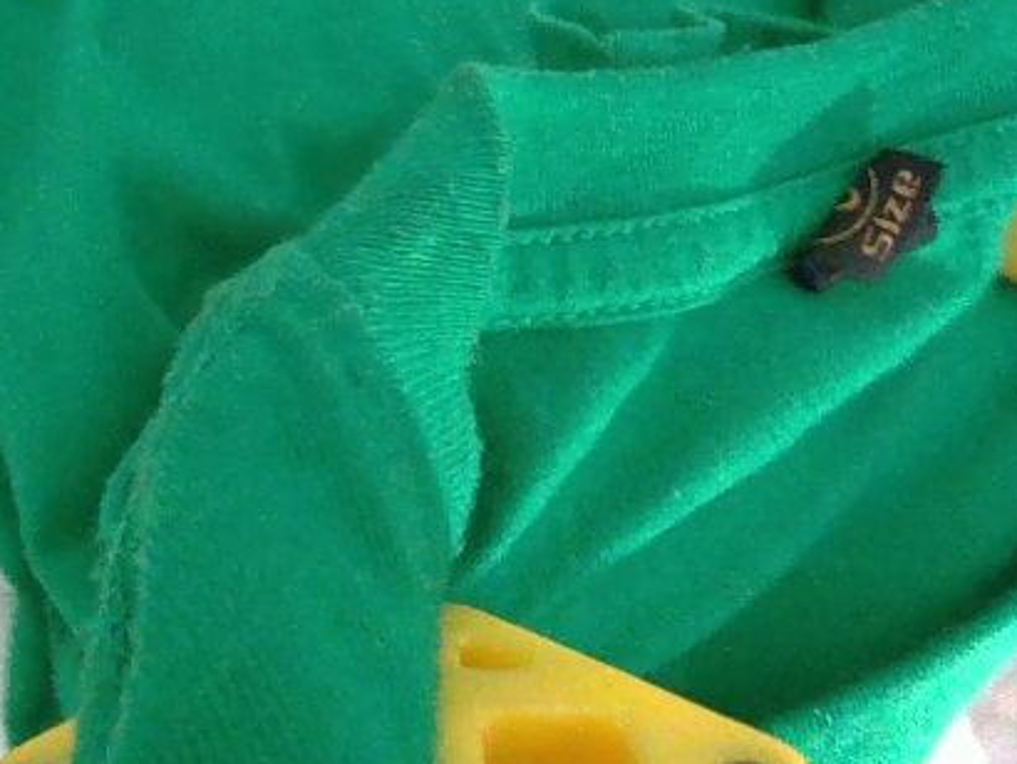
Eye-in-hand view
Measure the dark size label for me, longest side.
0.017 m
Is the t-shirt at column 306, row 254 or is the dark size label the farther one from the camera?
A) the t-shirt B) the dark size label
B
